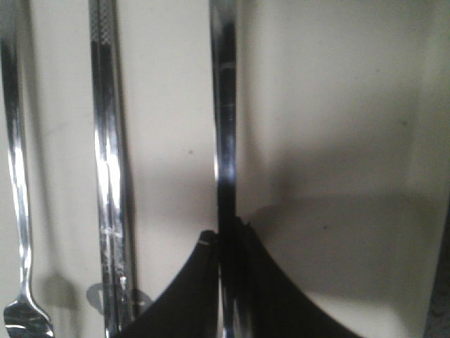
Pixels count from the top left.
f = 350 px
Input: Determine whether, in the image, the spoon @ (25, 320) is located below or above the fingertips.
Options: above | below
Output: below
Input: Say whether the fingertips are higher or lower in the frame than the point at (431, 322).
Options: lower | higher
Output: higher
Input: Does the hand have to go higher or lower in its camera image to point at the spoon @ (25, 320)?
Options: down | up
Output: down
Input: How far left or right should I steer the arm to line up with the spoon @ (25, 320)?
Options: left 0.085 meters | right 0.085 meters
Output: left 0.085 meters
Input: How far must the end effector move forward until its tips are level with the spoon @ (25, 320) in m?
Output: 0.014 meters
